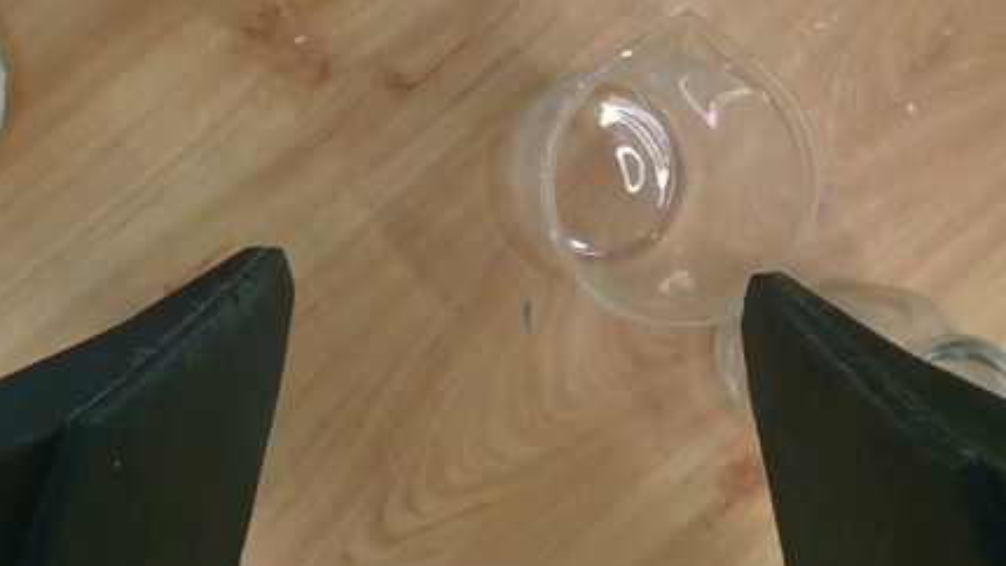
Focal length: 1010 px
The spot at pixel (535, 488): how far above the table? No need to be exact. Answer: About 0 centimetres
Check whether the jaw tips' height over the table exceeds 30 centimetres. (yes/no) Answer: No
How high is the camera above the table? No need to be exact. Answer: About 26 centimetres
